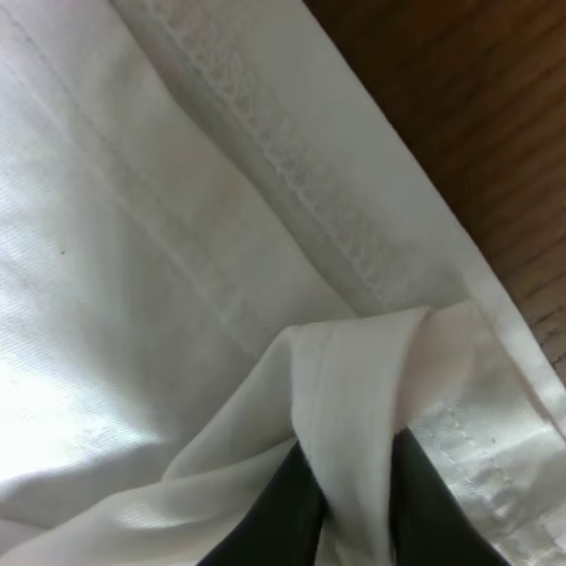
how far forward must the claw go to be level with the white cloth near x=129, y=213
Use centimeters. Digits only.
1.0

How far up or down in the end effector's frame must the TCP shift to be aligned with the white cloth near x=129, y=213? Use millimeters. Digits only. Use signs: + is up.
46

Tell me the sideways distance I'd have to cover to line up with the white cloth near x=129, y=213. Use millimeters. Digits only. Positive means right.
-38

